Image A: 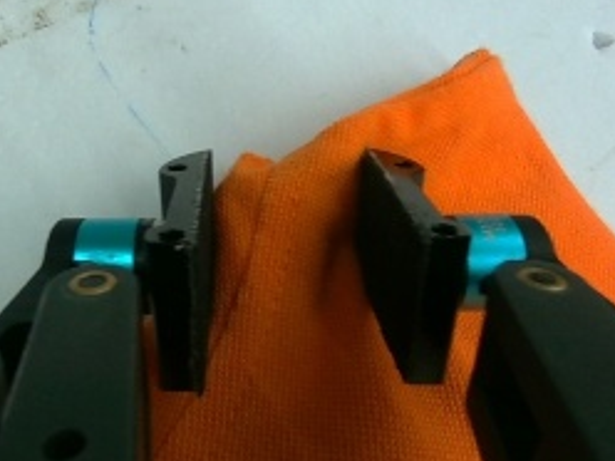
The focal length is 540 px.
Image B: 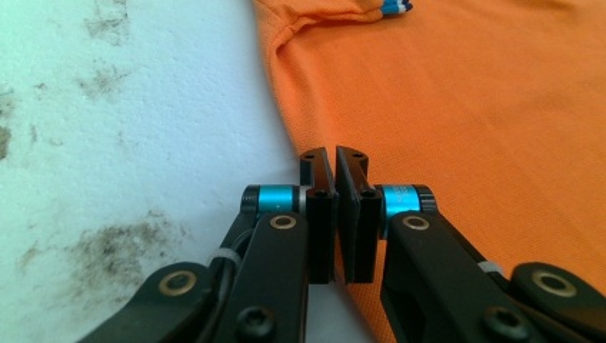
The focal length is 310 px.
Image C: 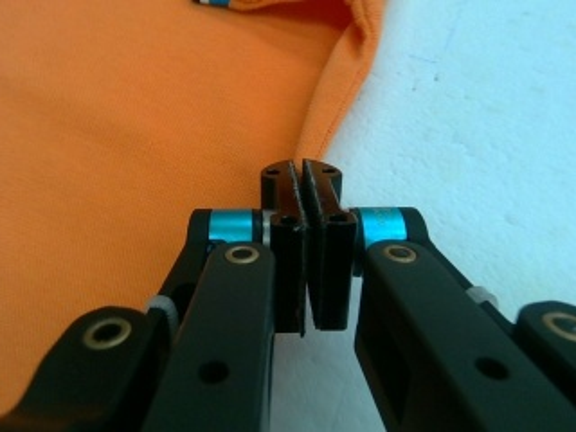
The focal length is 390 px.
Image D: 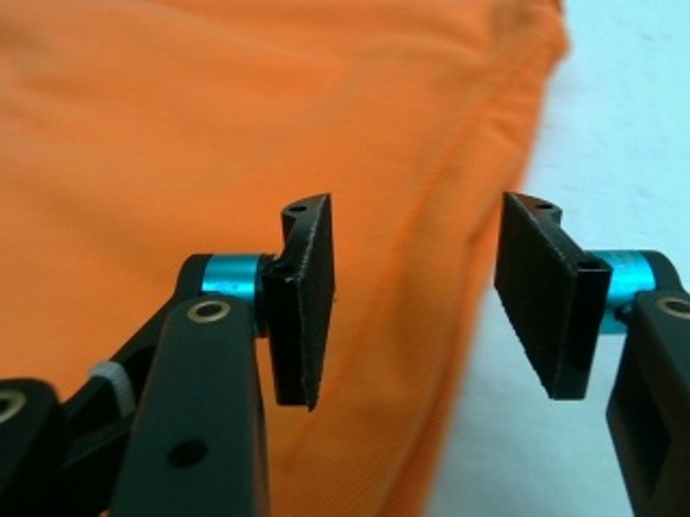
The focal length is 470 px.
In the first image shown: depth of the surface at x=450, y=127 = 11.6cm
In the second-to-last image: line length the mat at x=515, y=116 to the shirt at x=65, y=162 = 15.7cm
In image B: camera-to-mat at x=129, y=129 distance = 12.0cm
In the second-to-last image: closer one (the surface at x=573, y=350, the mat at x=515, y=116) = The surface at x=573, y=350
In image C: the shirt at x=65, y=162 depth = 12.9cm
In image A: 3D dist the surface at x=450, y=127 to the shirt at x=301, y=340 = 5.5cm
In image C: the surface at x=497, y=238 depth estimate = 12.0cm
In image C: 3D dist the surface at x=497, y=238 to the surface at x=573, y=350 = 6.9cm
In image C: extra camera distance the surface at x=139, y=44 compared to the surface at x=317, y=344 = 5.3cm
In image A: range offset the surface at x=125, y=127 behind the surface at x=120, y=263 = 3.5cm
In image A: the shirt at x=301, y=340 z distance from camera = 9.6cm
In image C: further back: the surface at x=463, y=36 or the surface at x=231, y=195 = The surface at x=463, y=36
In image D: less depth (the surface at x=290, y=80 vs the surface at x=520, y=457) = The surface at x=520, y=457
